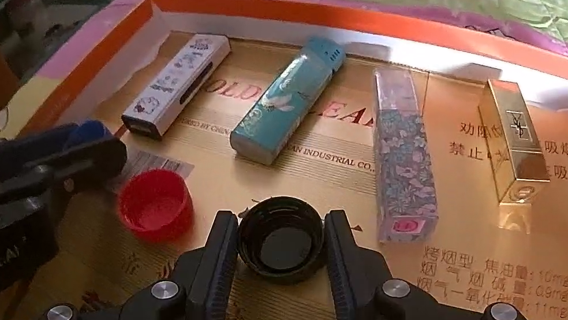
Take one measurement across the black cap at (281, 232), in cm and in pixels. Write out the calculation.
Actual size ≈ 3.1 cm
Edges: (281, 196), (281, 283)
Size in the image = 283 - 196 = 87 px
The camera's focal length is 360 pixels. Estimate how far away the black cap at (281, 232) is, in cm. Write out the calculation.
Distance from the camera = focal length * actual size / size in the image = 360 * 3.1 / 87 = 12.8 cm
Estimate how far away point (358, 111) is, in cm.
17.2
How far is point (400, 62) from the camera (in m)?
0.186
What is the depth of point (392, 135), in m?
0.134
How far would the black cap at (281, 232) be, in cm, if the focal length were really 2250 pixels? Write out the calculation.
Distance from the camera = focal length * actual size / size in the image = 2250 * 3.1 / 87 = 80.2 cm
